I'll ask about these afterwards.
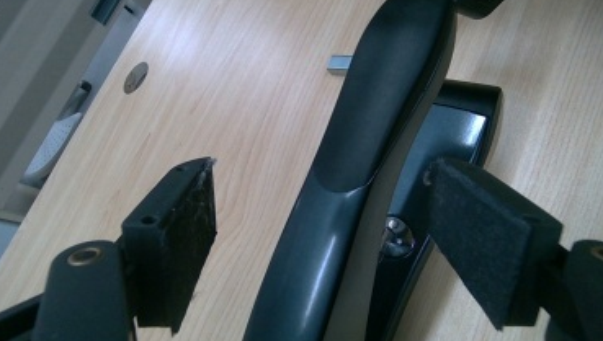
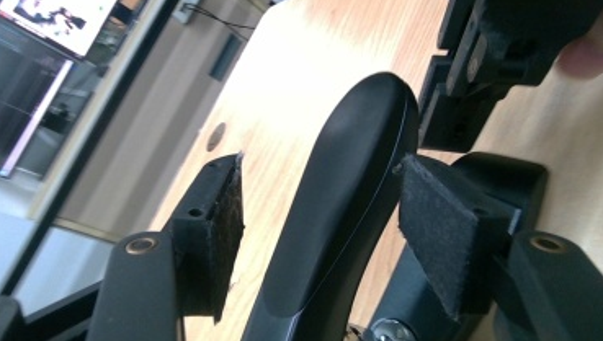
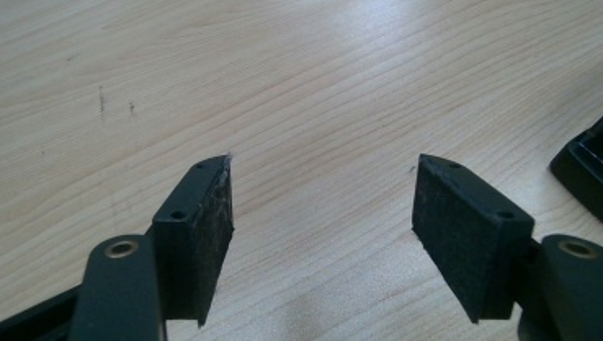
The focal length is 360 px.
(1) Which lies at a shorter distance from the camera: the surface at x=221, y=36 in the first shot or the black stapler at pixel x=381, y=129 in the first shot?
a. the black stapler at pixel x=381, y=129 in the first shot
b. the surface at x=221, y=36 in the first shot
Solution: a.
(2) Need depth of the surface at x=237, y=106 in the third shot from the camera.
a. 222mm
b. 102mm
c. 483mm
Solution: a.
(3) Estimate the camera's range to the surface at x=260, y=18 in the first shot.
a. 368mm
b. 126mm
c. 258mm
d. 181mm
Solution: a.
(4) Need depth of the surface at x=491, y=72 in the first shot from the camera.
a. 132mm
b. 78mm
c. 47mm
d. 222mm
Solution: d.
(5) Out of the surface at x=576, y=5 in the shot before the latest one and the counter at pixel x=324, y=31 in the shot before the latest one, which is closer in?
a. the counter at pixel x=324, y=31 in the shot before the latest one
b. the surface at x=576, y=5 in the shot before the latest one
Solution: b.
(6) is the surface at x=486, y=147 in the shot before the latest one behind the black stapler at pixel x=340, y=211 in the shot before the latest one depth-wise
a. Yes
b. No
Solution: a.
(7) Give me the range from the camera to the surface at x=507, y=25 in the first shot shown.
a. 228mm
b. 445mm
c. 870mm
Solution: a.
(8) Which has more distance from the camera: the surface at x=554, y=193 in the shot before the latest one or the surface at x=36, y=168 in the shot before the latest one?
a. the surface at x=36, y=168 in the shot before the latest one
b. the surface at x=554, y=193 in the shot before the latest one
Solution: a.
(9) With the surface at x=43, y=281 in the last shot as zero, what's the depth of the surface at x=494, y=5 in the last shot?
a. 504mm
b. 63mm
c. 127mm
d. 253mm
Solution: b.
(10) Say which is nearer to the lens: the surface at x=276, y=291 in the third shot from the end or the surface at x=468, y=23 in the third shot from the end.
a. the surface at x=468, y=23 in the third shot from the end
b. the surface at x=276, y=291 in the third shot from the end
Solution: b.
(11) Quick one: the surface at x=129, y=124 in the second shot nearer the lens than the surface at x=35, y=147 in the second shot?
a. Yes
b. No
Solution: a.
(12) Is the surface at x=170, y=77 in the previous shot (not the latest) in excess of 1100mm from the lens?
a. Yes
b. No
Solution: a.
